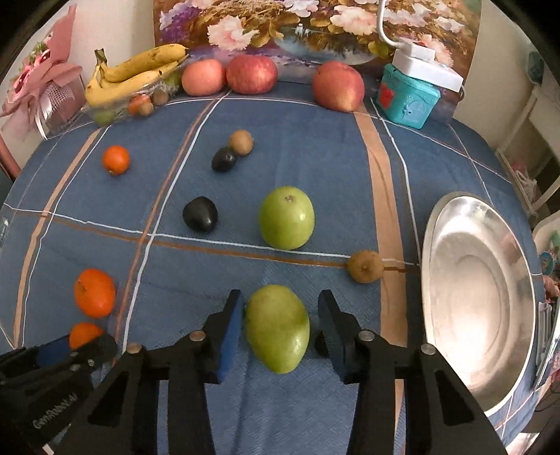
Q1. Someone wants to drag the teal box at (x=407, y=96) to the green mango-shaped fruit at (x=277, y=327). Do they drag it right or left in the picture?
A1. Left.

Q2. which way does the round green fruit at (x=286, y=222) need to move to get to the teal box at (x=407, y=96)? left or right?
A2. Right.

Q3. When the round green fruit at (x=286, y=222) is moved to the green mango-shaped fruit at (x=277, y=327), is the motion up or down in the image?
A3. Down.

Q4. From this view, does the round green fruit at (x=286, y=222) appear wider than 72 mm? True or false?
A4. False.

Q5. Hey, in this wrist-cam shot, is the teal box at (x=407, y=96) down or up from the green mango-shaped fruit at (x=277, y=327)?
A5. Up.

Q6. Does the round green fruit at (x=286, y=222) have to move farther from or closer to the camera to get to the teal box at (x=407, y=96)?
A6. Farther.

